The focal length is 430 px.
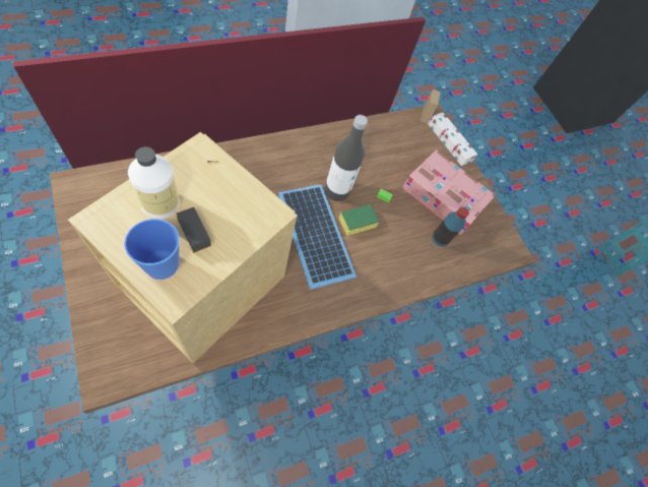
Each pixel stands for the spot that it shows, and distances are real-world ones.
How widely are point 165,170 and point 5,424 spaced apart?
153.9 cm

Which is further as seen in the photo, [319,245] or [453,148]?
[453,148]

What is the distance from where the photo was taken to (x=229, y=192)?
2.811ft

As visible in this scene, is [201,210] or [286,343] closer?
[201,210]

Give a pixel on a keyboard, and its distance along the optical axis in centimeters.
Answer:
(318, 238), 119.0 centimeters

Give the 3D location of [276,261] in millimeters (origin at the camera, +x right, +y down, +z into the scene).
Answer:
(-107, 41, 976)

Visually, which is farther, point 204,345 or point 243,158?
point 243,158

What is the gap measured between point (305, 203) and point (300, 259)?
0.556 ft

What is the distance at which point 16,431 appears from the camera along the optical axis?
1.63 metres

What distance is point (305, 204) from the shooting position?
1.23 m

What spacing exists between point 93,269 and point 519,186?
92.51 inches

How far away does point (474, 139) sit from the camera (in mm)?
2709

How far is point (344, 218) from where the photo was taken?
1209 mm

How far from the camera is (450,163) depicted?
1.33 m

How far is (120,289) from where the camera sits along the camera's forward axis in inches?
40.99

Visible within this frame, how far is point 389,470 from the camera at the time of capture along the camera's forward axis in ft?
5.84

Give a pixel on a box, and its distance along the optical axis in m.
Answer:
[452, 138], 1.409 m

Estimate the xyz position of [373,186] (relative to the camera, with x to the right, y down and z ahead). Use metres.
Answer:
(0.150, -0.173, 1.317)

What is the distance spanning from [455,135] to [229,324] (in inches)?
36.98

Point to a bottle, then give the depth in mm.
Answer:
[154, 184], 718 mm
